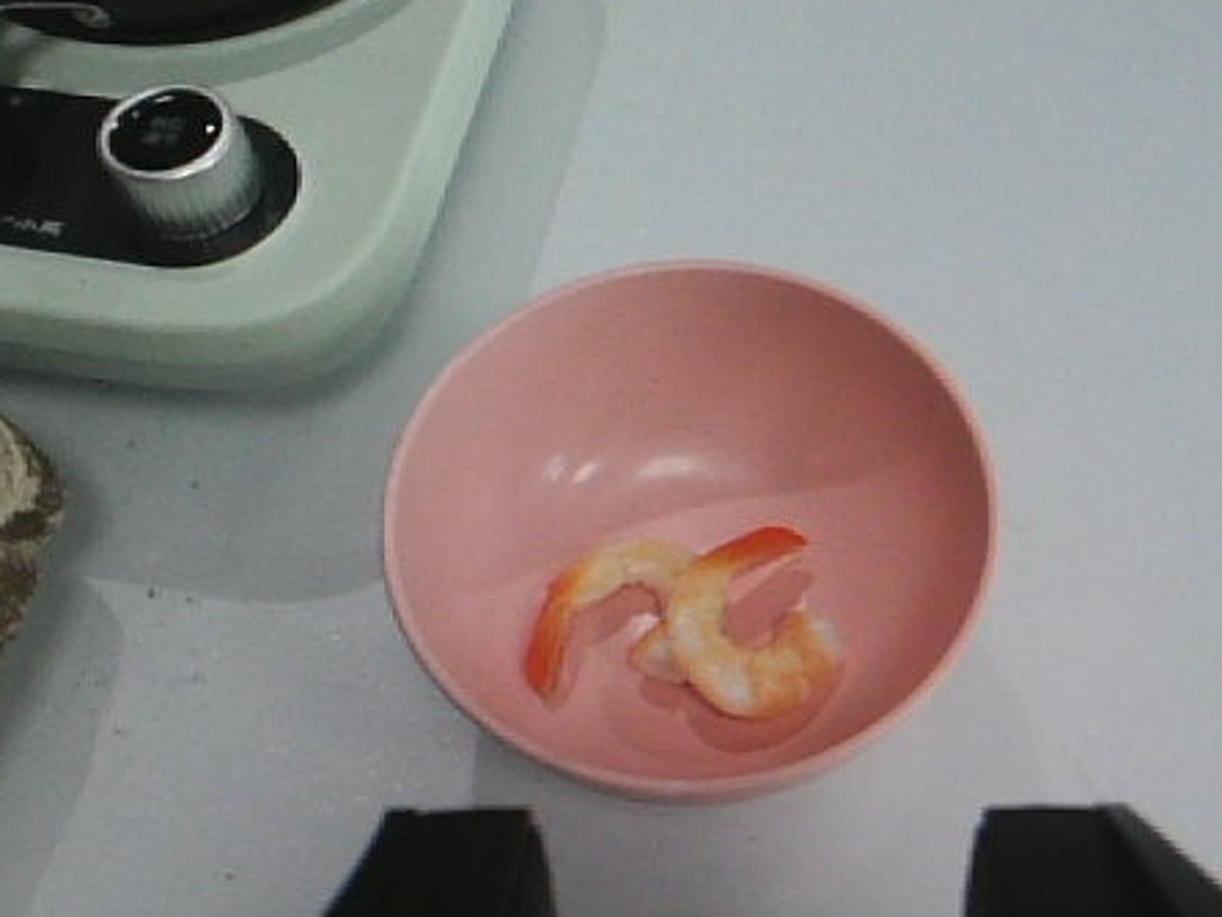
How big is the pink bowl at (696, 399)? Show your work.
Real size ≈ 13.0 cm
Edges: (385, 532), (992, 532)
Size in the image = 992 - 385 = 607 px
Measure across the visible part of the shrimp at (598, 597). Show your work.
Real size ≈ 4.6 cm
Edges: (525, 662), (664, 541)
Size in the image = sqrt((664 - 525)^2 + (662 - 541)^2) = 184 px
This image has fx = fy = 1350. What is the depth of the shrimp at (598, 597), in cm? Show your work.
Distance = focal length * real size / size in the image = 1350 * 4.6 / 184 = 33.7 cm
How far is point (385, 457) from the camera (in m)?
0.37
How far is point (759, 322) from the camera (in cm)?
32.6
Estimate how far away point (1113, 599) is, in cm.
34.7
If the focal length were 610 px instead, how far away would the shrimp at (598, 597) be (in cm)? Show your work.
Distance = focal length * real size / size in the image = 610 * 4.6 / 184 = 15.2 cm
